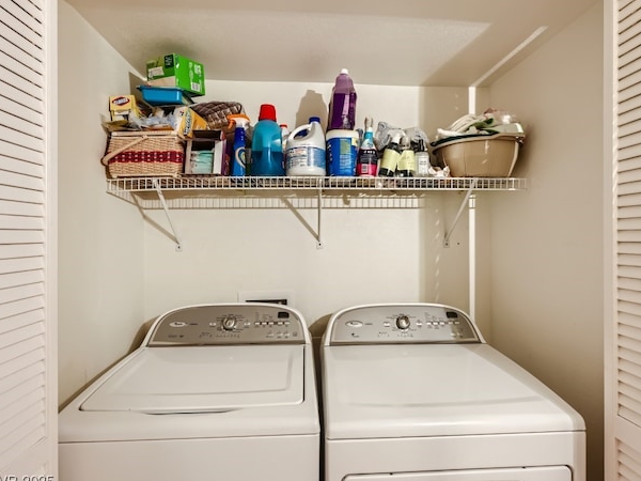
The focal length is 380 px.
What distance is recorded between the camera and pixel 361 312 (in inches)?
67.3

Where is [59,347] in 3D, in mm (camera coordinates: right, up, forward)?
(-822, -338, 1204)

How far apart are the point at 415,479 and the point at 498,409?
30 cm

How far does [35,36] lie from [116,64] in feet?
2.58

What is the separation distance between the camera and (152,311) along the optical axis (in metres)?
1.87

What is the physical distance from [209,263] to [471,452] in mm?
1366

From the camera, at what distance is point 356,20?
1.35 metres

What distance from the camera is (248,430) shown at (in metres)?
0.99

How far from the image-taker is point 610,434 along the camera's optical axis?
3.23 ft

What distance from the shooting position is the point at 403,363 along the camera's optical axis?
1379 mm

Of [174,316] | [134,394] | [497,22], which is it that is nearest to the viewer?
[134,394]

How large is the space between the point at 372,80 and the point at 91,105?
1.22 m

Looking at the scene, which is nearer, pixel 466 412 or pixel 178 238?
pixel 466 412

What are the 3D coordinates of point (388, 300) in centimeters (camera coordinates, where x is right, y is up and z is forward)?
(35, -31, 192)

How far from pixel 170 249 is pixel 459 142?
1.43m

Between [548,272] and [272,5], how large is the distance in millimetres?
1439

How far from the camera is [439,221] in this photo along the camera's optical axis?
193cm

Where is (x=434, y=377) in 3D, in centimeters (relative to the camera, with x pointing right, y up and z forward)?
(38, -46, 126)

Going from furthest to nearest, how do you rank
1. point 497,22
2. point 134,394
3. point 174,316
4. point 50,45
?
1. point 174,316
2. point 497,22
3. point 134,394
4. point 50,45

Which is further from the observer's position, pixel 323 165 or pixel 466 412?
pixel 323 165

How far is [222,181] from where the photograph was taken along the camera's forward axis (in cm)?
158

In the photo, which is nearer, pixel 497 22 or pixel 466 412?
pixel 466 412

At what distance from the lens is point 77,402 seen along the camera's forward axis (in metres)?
1.11
